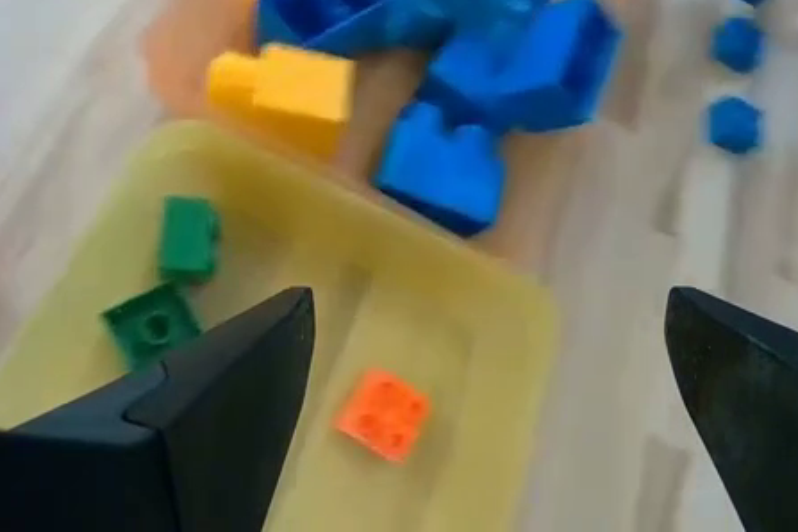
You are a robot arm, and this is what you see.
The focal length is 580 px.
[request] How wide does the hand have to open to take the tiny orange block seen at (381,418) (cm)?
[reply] 4 centimeters.
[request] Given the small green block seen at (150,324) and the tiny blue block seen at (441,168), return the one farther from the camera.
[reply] The tiny blue block.
